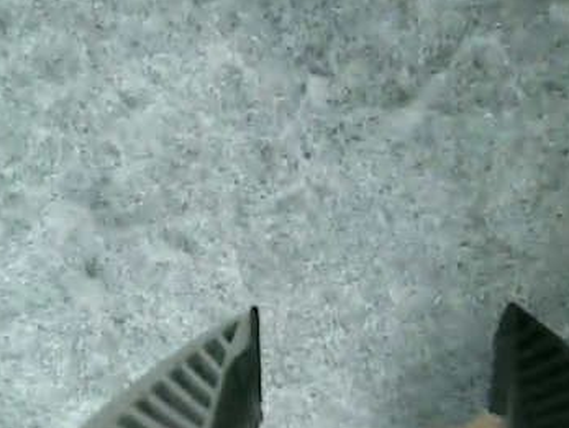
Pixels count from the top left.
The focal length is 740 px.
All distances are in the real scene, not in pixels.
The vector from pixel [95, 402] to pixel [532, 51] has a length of 15.3 cm.
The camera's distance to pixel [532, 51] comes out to 17.0 cm.
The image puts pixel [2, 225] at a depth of 18.9 cm.
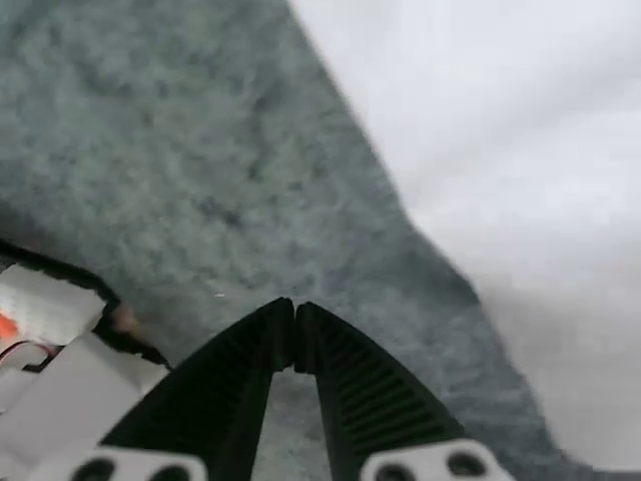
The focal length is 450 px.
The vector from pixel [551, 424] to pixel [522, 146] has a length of 11.0 cm.
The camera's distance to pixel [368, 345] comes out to 11.2 cm.
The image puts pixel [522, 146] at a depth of 10.4 cm.
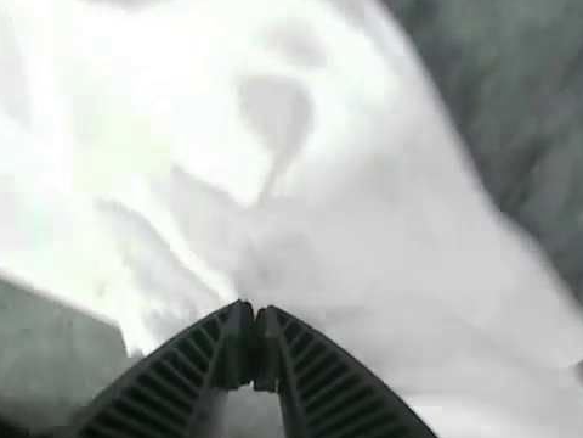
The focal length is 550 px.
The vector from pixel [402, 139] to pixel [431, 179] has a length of 1.5 cm.
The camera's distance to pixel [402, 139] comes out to 13.2 cm.
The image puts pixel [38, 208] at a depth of 16.2 cm.
